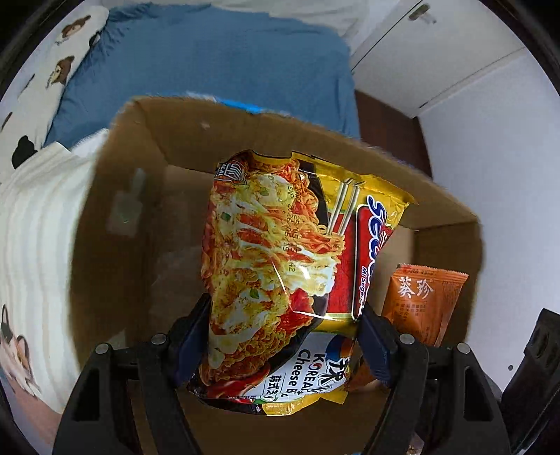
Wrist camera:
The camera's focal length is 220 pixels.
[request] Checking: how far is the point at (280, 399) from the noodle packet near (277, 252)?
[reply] 8.8 cm
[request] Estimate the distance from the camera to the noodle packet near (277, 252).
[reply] 9.7 cm
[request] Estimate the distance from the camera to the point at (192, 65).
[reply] 56.8 cm
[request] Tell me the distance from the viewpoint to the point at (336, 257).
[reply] 10.3 cm
